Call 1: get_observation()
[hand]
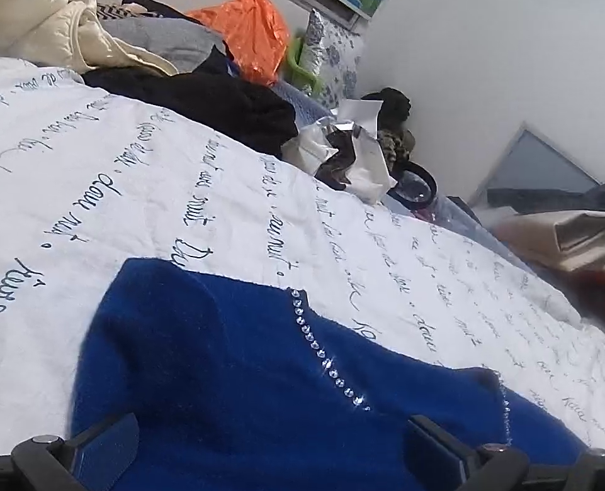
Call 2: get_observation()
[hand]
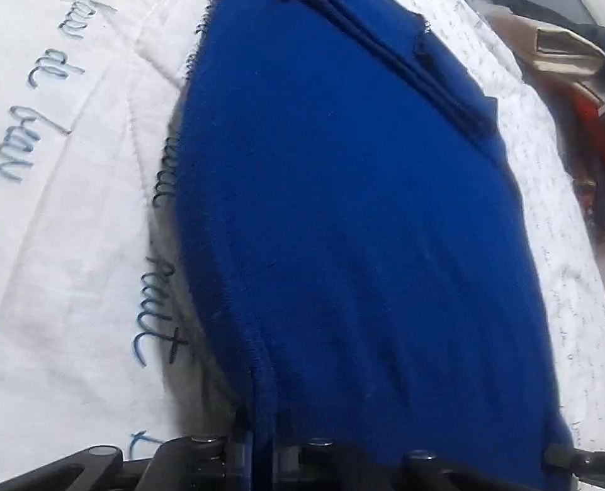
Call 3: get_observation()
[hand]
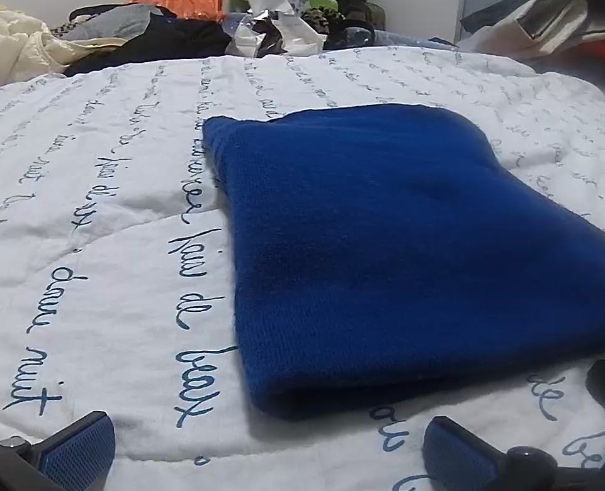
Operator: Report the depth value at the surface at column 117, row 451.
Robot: 12.9 cm.
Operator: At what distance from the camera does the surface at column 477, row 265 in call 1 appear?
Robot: 64.8 cm.
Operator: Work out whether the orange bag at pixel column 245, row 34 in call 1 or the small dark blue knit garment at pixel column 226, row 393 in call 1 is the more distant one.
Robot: The orange bag.
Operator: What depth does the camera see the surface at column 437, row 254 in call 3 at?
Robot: 19.4 cm.
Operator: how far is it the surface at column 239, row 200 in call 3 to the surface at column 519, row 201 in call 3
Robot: 14.7 cm.
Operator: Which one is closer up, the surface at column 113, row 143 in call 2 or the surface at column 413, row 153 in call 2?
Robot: The surface at column 113, row 143 in call 2.
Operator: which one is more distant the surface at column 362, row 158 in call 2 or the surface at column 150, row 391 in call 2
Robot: The surface at column 362, row 158 in call 2.
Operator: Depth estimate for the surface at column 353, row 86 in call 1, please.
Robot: 238.6 cm.
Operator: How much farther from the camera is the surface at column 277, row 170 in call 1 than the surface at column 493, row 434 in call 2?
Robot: 24.9 cm.
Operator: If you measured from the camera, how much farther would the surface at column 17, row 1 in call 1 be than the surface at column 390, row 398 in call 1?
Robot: 17.4 cm.
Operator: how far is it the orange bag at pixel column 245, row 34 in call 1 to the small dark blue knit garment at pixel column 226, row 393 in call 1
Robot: 126.8 cm.
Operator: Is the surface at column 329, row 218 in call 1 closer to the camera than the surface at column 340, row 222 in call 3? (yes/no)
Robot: No.
